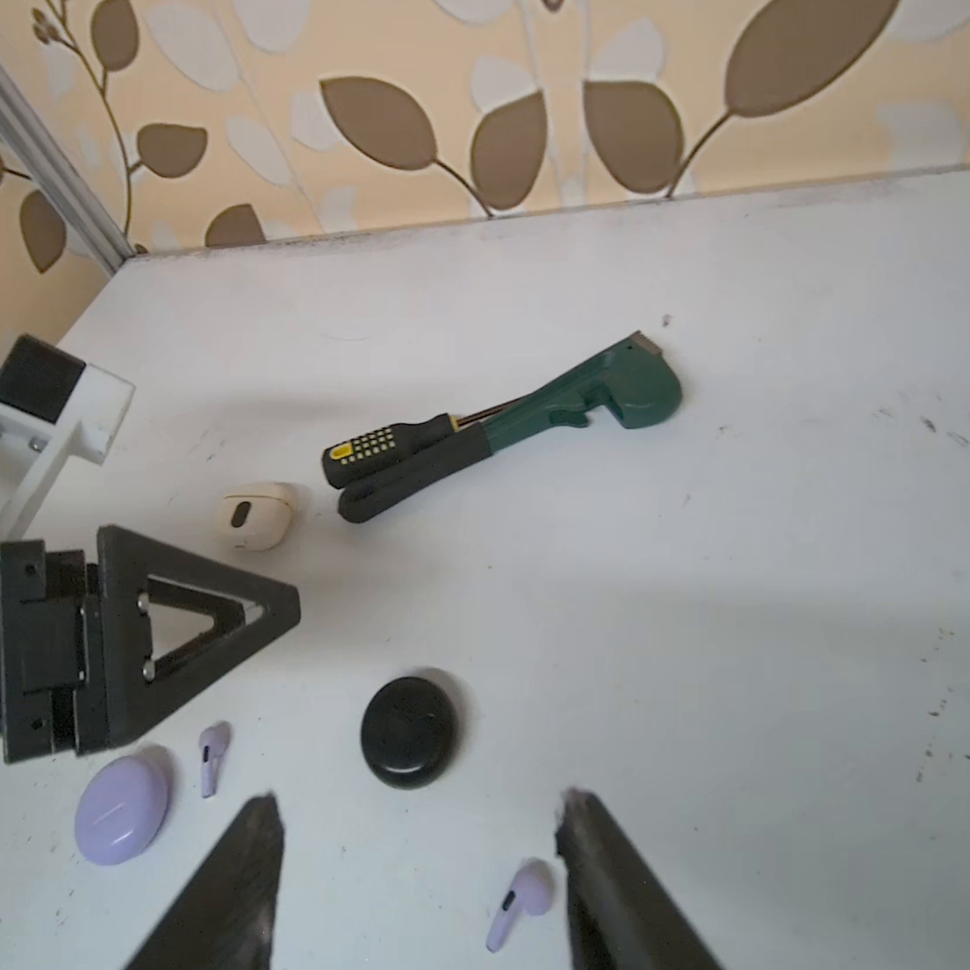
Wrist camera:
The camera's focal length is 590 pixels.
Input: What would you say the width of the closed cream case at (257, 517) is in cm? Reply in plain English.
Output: Looks like 5.2 centimeters.
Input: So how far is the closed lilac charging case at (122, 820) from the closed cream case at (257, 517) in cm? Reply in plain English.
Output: Approximately 17.3 centimeters.
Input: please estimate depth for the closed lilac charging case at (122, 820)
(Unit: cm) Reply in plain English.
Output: Estimated at 30.4 centimeters.
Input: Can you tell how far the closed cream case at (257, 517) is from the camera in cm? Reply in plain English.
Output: Depth: 39.0 centimeters.
